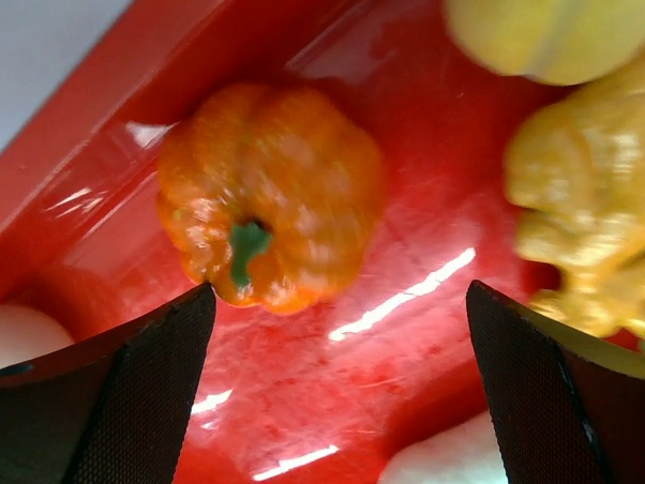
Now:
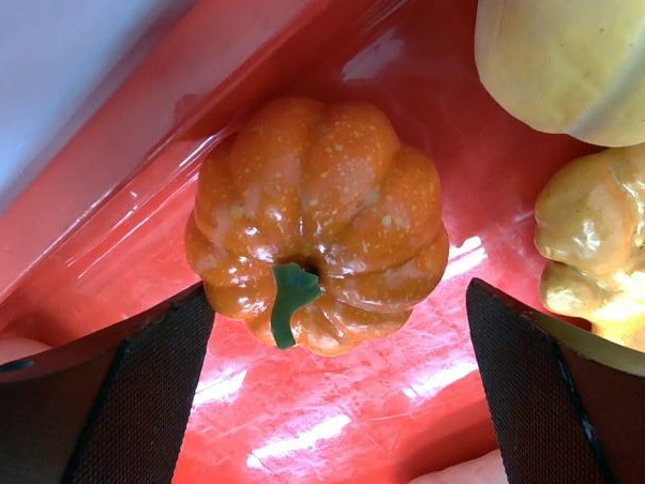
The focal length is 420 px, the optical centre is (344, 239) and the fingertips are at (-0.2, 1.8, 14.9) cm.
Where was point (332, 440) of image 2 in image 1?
[322, 411]
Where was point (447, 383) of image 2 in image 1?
[433, 345]
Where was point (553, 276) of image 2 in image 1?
[525, 223]
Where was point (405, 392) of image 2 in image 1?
[392, 356]
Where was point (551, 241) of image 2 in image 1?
[520, 186]
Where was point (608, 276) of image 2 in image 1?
[574, 219]
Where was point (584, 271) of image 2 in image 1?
[552, 215]
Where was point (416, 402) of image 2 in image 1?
[403, 366]
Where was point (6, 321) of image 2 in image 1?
[5, 290]
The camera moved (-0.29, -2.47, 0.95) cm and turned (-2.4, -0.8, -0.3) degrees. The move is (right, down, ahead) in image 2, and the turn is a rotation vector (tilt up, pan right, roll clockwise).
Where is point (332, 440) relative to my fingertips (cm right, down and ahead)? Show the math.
Same point in image 1: (322, 411)
Lens distortion: small
Corrected for the turn = (322, 411) rotated by (2.4, 0.8, 0.3) degrees = (327, 391)
Shift in y = 391 - 440 = -49 px
Pixels from centre = 391 - 239 = 152 px
Depth = (focal length * move down - pixels from centre * move ahead) / shift = (420 * (-2.47) - 152 * 0.95) / (-49) = (-1037.4 - 144.4) / (-49) = -1181.8 / (-49) = 24.1 cm
Right of the camera ~ -0.7 cm
Down from the camera ~ 11.7 cm
From the fingertips = (right, down, depth) - fingertips = (-0.7, 11.7, 24.1) - (-0.2, 1.8, 14.9) = (-0.5, 9.9, 9.2) cm
Between the fingers? no
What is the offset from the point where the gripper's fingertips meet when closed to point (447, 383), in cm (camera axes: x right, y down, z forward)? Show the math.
Same point in image 1: (433, 345)
Lens distortion: small
Corrected for the turn = (433, 345) rotated by (2.4, 0.8, 0.3) degrees = (438, 327)
Shift in y = 327 - 383 = -56 px
Pixels from centre = 327 - 239 = 88 px
Depth = (focal length * move down - pixels from centre * move ahead) / shift = (420 * (-2.47) - 88 * 0.95) / (-56) = (-1037.4 - 83.6) / (-56) = -1121 / (-56) = 20.0 cm
Right of the camera = (x - centre x) * depth / focal length = (447 - 344) * 20.0 / 420 = 4.9 cm
Down from the camera = (y - centre y) * depth / focal length = (383 - 239) * 20.0 / 420 = 6.9 cm
From the fingertips = (right, down, depth) - fingertips = (4.9, 6.9, 20.0) - (-0.2, 1.8, 14.9) = (5.1, 5.1, 5.1) cm
Between the fingers? no
